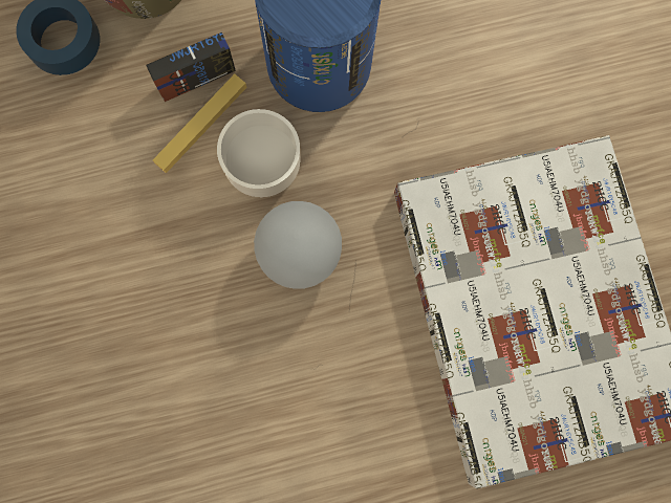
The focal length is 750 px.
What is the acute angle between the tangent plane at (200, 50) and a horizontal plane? 0°.
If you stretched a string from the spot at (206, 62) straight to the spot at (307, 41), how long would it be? 4.2 in.
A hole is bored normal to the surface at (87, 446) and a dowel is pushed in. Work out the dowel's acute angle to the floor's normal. 0°.
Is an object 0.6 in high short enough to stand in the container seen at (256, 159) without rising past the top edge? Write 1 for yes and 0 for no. 1
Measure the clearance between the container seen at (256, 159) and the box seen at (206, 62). 1.6 in.
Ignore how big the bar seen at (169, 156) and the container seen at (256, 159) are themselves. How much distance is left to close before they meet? 0.6 in.
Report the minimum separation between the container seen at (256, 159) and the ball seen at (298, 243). 0.6 in.
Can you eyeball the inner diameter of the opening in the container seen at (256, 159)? 2.0 in.
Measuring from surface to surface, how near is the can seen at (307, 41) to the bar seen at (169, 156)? 0.7 in.
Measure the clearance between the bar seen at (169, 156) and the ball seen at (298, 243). 3.2 in.
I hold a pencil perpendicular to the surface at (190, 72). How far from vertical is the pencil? 90°.
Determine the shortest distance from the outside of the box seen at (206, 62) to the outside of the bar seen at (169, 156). 0.2 in.
